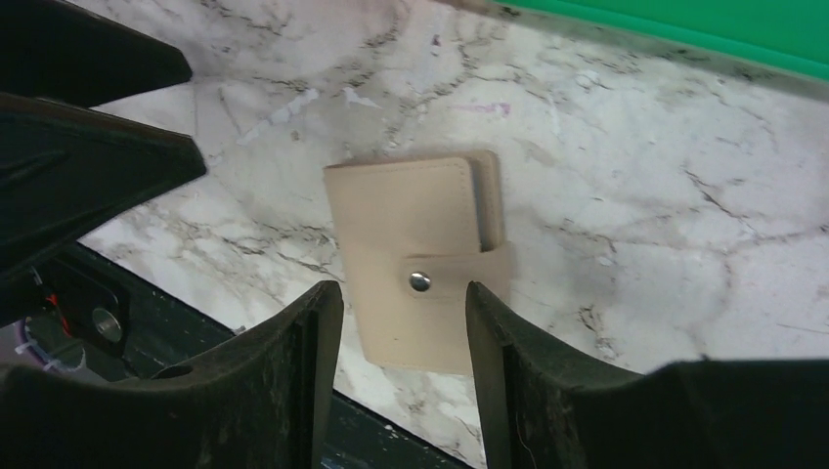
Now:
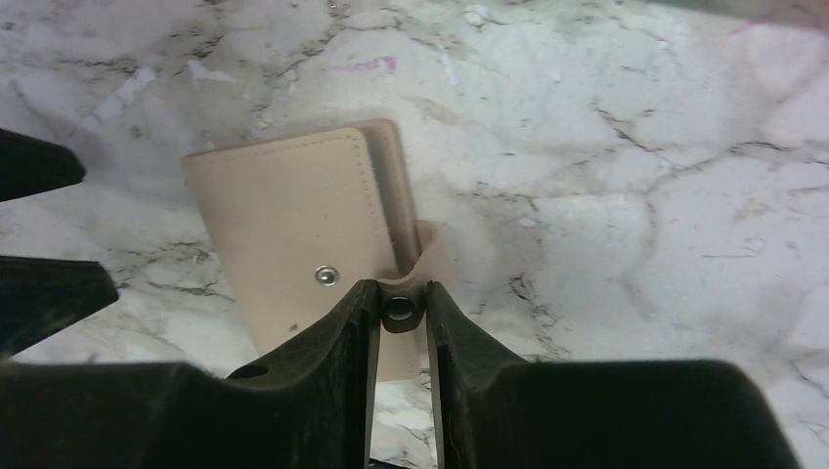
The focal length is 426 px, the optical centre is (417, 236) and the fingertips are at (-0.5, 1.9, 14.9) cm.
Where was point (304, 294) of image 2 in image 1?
[400, 292]
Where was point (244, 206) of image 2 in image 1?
[368, 207]
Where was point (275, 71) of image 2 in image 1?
[409, 104]
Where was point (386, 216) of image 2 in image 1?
[480, 234]
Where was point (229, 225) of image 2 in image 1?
[350, 223]
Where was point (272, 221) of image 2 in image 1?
[387, 223]
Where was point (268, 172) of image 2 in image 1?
[389, 186]
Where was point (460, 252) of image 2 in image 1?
[539, 275]
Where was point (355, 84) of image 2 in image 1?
[473, 122]
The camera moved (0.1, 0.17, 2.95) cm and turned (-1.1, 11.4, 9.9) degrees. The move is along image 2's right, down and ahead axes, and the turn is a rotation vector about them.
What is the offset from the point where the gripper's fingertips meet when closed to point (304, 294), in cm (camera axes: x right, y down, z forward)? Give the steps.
In image 1: (400, 292)
Lens distortion: small, but the parallax is too slight for a reliable depth
Depth ≈ 16.4 cm
Right of the camera = (x - centre x) · depth / focal length = (304 - 417) · 16.4 / 426 = -4.4 cm
Down from the camera = (y - centre y) · depth / focal length = (294 - 236) · 16.4 / 426 = 2.2 cm
Offset = (right, down, depth) - fingertips = (-4.4, 2.2, 16.4) - (-0.5, 1.9, 14.9) = (-3.9, 0.3, 1.5) cm
Between the fingers? maybe
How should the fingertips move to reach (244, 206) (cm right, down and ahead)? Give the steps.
In image 1: (368, 207)
Lens distortion: small
Corrected for the turn = (368, 207) rotated by (1.1, -11.4, -9.9) degrees = (274, 214)
Parallax in x = 274 - 244 = 30 px
Pixels from centre = 274 - 417 = -143 px
Depth = (focal length · move right - pixels from centre · move ahead) / parallax = (426 · 0.1 - (-143) · 2.95) / 30 = (42.6 - (-421.85)) / 30 = 464.45 / 30 = 15.5 cm
Right of the camera = (x - centre x) · depth / focal length = (244 - 417) · 15.5 / 426 = -6.3 cm
Down from the camera = (y - centre y) · depth / focal length = (206 - 236) · 15.5 / 426 = -1.1 cm
Offset = (right, down, depth) - fingertips = (-6.3, -1.1, 15.5) - (-0.5, 1.9, 14.9) = (-5.8, -3.0, 0.6) cm
Between the fingers? no
